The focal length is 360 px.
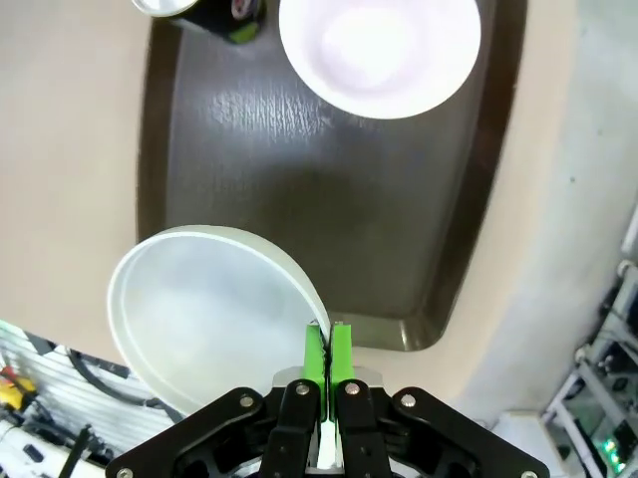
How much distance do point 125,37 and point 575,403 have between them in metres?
2.465

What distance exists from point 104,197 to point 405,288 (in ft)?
0.980

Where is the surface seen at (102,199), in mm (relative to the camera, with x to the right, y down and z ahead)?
(-209, -45, 302)

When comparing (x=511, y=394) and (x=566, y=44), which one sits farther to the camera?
(x=511, y=394)

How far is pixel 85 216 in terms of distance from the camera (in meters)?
0.309

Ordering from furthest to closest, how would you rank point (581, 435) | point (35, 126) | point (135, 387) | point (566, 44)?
point (581, 435) > point (135, 387) > point (35, 126) > point (566, 44)

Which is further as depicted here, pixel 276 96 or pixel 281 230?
pixel 281 230

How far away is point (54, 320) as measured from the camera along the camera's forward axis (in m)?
0.364

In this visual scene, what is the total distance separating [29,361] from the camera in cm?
59.3

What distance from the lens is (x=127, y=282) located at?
0.501 ft

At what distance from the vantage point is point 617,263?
50.71 inches

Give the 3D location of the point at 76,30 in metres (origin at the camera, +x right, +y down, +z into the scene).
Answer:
(-0.226, -0.200, 0.236)

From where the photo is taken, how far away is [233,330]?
17.7cm

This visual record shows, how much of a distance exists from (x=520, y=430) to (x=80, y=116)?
2161 millimetres

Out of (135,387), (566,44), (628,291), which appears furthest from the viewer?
(628,291)

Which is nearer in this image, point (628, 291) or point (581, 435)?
point (628, 291)

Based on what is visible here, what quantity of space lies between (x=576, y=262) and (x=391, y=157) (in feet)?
4.816

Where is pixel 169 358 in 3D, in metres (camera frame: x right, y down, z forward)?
(-0.080, 0.060, 0.175)

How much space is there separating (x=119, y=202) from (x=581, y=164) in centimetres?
149.0

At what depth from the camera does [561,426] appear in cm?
169.8

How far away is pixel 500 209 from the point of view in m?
0.302

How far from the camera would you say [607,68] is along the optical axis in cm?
96.0

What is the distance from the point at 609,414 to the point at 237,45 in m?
1.963
